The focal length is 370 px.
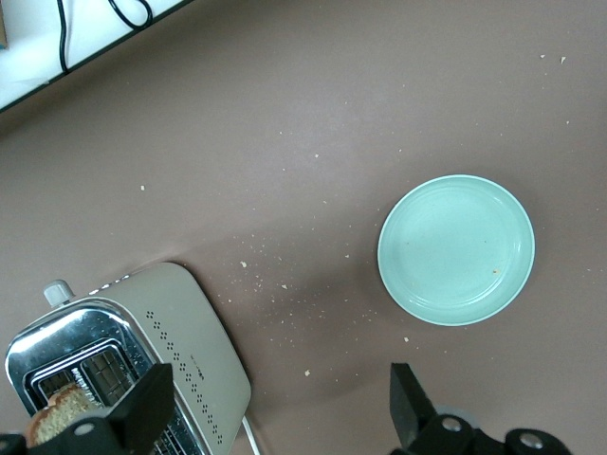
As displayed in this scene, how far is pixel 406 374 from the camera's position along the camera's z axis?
136 millimetres

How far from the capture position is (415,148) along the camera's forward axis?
47.6 centimetres

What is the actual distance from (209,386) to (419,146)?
391 millimetres

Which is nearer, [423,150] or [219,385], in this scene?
[219,385]

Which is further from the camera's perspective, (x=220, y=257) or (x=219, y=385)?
(x=220, y=257)

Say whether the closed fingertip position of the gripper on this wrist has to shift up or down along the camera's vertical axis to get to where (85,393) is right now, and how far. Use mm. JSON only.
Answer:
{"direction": "down", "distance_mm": 99}

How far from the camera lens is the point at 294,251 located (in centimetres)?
50.9

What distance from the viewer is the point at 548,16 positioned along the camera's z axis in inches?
17.39

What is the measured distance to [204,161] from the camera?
1.637ft

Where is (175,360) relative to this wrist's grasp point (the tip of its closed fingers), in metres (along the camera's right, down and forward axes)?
(-0.126, 0.073, 0.218)

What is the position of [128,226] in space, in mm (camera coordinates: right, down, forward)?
(-253, -8, 521)

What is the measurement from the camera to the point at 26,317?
556 millimetres

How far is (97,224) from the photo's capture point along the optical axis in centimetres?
52.4

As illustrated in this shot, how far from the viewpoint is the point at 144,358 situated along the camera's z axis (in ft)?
1.155

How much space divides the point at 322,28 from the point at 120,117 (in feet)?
0.965

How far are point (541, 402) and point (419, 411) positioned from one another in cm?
53.3

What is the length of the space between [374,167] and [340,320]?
21.7 cm

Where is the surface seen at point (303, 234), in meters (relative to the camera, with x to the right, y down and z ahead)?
(-0.005, 0.004, 0.504)

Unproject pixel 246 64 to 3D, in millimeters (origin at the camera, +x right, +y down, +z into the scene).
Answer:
(-79, -217, 476)

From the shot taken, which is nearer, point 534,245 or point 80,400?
point 80,400

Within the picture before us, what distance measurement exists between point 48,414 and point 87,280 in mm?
230

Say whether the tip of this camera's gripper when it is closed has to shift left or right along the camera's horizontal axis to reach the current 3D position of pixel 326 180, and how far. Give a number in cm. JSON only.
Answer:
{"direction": "right", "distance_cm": 3.7}

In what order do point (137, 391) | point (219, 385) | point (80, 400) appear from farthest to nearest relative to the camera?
point (219, 385) → point (80, 400) → point (137, 391)

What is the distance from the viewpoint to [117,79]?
49.2 cm

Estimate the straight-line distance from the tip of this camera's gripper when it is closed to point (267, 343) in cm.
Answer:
38.4

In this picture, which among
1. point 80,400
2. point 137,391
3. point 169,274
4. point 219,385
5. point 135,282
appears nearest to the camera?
point 137,391

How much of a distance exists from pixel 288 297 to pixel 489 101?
36.8 cm
